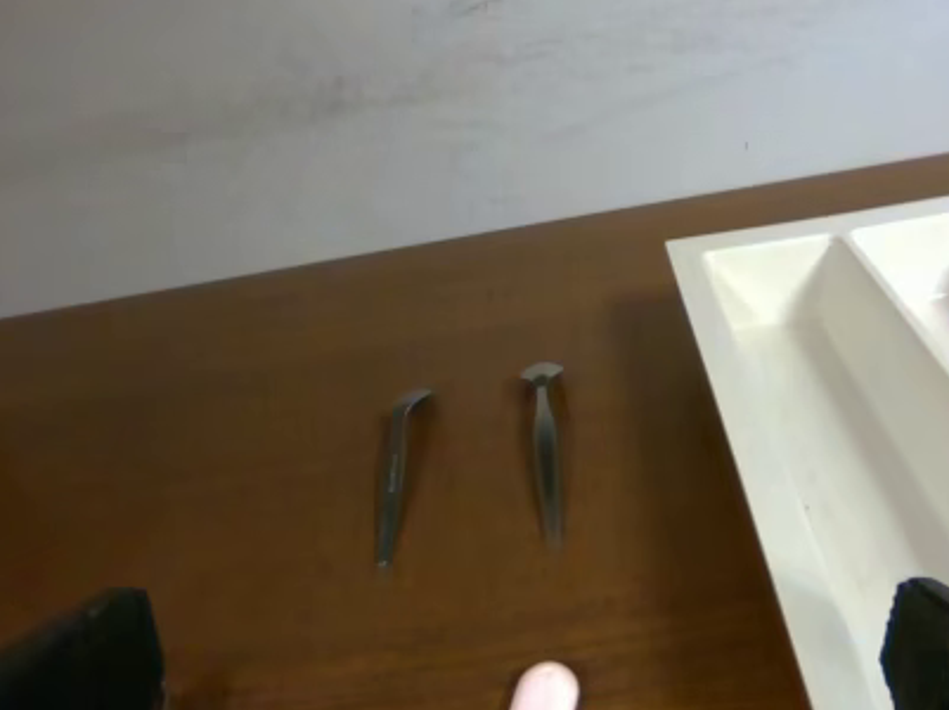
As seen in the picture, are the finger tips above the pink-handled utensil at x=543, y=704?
Yes
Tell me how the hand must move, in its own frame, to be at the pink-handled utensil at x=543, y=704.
Right: 0.005 m, down: 0.147 m and forward: 0.108 m
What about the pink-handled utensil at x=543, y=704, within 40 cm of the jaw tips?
Yes
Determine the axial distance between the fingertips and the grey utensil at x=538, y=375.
0.310 m
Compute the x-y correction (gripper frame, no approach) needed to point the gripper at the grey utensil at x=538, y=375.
Right: 0.005 m and down: 0.129 m
